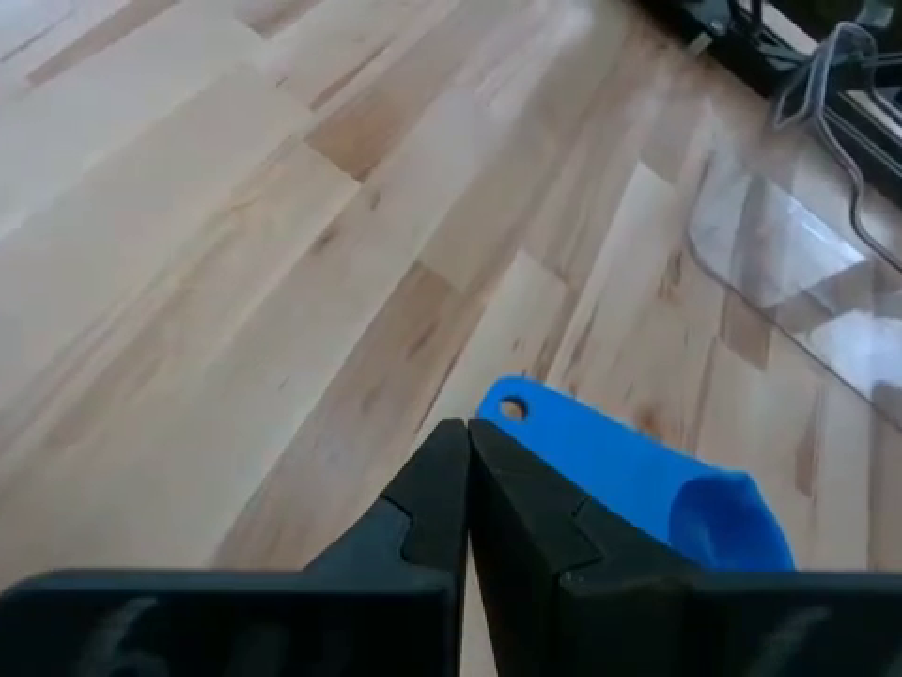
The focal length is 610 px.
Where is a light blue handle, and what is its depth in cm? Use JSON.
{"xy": [688, 501], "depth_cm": 22.7}
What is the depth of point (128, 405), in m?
0.225
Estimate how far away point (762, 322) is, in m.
0.408
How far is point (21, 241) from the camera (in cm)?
23.4
